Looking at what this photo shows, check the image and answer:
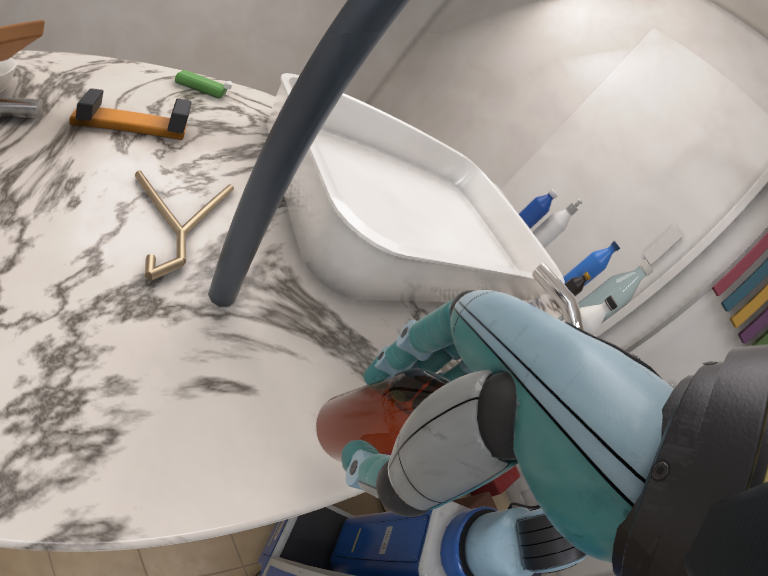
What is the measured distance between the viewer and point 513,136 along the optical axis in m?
1.604

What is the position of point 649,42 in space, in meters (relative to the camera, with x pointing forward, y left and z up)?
(0.919, -1.361, 1.259)

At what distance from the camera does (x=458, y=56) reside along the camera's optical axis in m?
1.882

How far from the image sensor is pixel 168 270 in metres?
0.242

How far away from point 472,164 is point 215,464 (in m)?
0.921

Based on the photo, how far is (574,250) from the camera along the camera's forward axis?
1.356 metres

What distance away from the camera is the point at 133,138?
0.309m

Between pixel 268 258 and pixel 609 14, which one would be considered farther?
pixel 609 14

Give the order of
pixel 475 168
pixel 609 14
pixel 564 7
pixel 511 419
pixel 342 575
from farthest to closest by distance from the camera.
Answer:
pixel 564 7
pixel 609 14
pixel 475 168
pixel 342 575
pixel 511 419

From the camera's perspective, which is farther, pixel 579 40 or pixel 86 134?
pixel 579 40

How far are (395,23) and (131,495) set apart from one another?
2.973 m

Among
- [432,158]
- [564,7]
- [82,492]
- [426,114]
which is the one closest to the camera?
[82,492]

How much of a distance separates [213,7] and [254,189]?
2.480 metres

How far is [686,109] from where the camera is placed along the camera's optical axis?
862mm

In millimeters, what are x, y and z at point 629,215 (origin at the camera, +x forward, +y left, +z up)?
(1146, -1100, 325)

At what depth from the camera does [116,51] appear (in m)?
1.293

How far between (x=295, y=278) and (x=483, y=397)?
290 mm

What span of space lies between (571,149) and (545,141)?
16.2 cm

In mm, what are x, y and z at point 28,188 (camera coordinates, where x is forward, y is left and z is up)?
(178, 367, 103)

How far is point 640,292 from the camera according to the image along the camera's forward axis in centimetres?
110.7

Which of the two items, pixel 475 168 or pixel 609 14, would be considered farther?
pixel 609 14

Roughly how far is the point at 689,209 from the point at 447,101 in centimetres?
165.4

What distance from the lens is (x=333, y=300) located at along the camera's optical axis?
1.170 ft
